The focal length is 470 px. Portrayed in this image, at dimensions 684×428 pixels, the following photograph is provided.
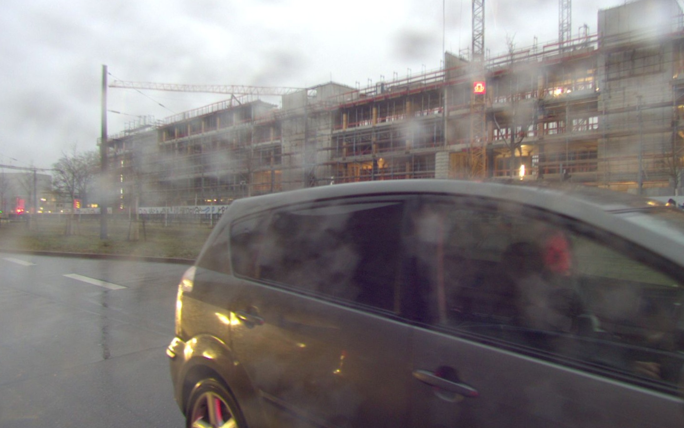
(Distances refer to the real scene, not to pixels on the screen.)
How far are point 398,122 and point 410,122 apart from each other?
178cm

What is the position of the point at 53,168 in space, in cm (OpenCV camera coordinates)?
(-1791, -277, 3046)

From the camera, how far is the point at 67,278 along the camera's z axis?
10947 millimetres

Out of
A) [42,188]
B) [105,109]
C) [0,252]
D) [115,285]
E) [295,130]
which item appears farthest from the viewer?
[295,130]

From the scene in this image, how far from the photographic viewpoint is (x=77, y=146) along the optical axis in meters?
31.2

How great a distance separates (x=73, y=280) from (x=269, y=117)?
68.0m

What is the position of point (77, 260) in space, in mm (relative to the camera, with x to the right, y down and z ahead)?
(-7897, 1340, 14637)

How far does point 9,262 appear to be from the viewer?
1453cm

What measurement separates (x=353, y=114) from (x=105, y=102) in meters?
41.8

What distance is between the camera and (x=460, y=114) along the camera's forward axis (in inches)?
2014

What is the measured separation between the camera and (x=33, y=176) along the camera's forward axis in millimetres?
38514

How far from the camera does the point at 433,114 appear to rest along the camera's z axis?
56.5 meters

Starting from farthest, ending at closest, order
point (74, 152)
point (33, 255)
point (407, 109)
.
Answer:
point (407, 109) > point (74, 152) > point (33, 255)

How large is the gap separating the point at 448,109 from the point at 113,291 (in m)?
48.2

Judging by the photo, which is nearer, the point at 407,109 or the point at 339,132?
the point at 407,109

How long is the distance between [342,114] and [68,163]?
4036 cm

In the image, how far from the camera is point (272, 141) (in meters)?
75.4

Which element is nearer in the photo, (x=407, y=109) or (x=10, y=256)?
(x=10, y=256)

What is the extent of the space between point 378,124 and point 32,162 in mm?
36671

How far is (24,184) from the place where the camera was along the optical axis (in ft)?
124

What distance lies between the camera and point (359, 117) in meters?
68.9

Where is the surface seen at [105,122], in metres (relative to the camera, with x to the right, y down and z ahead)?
(-13.57, -5.12, 27.89)

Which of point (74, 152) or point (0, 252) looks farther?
point (74, 152)
